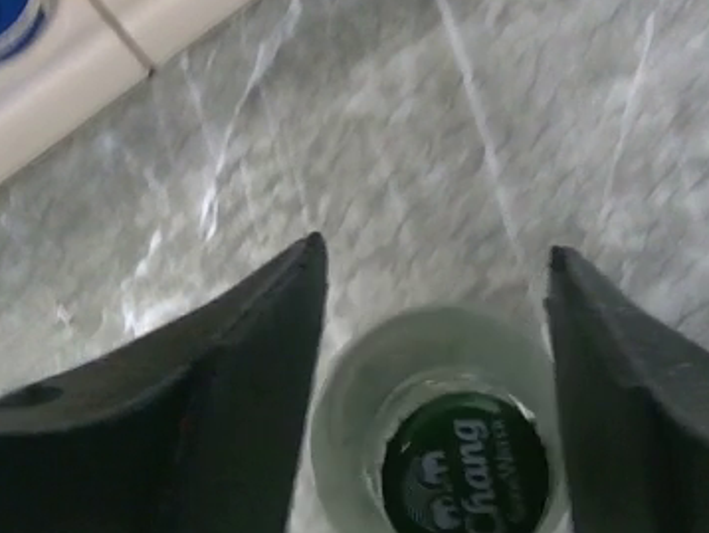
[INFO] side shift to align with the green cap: Right by 0.6 centimeters.
